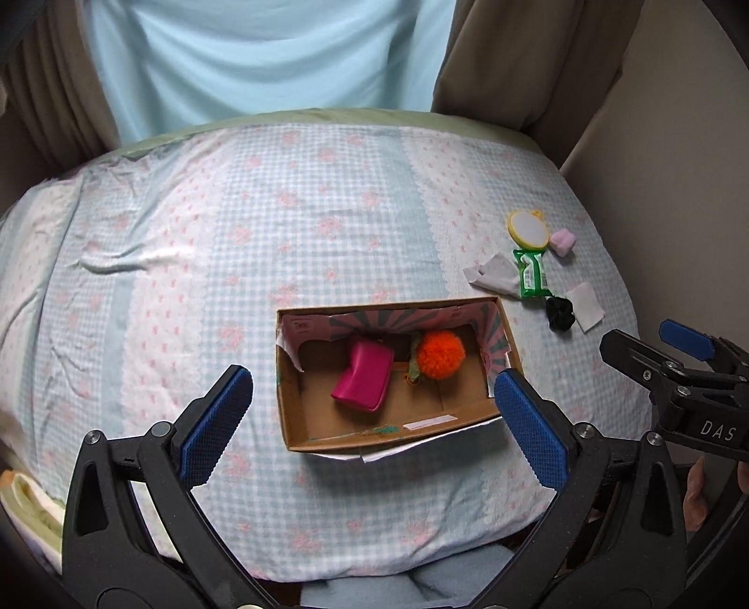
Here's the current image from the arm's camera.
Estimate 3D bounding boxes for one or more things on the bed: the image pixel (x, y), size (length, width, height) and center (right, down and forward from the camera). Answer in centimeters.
black crumpled plastic: [560, 315], [7.1, 5.2, 3.3], [37.1, 2.4, 49.6] cm

